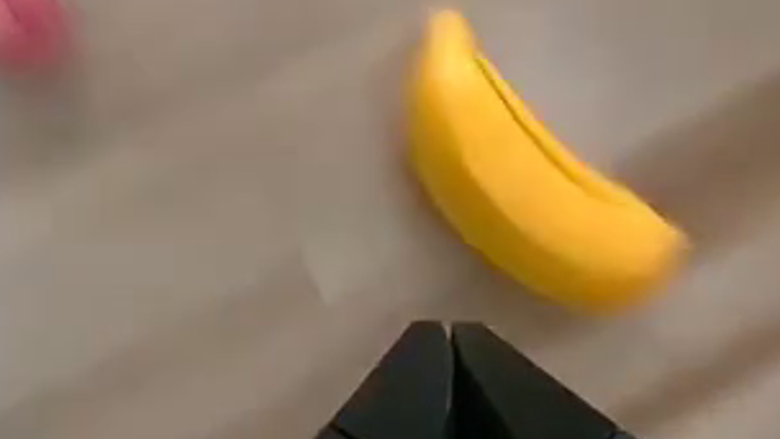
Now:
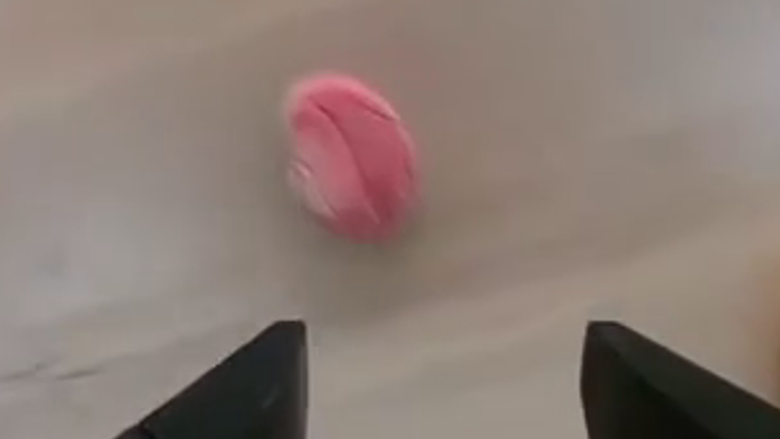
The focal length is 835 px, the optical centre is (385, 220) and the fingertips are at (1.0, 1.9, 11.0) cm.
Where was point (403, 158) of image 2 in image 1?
out of view
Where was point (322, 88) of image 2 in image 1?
out of view
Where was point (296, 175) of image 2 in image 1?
out of view
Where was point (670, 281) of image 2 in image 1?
[301, 95]
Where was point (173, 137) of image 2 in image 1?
out of view
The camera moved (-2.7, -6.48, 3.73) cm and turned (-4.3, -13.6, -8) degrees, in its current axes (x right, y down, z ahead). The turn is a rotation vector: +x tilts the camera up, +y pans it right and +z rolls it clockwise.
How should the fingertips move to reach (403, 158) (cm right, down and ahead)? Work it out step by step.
In image 1: out of view, so can't triangulate
Estimated depth ≈ 16.5 cm
Right of the camera = (x − centre x) × depth / focal length = (403 − 385) × 16.5 / 835 = 0.4 cm
Down from the camera = (y − centre y) × depth / focal length = (158 − 220) × 16.5 / 835 = -1.2 cm
From the fingertips = (right, down, depth) − fingertips = (0.4, -1.2, 16.5) − (1.0, 1.9, 11.0) = (-0.6, -3.1, 5.5) cm
Between the fingers? no
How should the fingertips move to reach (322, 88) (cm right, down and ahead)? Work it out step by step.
In image 1: out of view, so can't triangulate
Estimated depth ≈ 16.8 cm
Right of the camera = (x − centre x) × depth / focal length = (322 − 385) × 16.8 / 835 = -1.3 cm
Down from the camera = (y − centre y) × depth / focal length = (88 − 220) × 16.8 / 835 = -2.7 cm
From the fingertips = (right, down, depth) − fingertips = (-1.3, -2.7, 16.8) − (1.0, 1.9, 11.0) = (-2.3, -4.6, 5.8) cm
Between the fingers? no
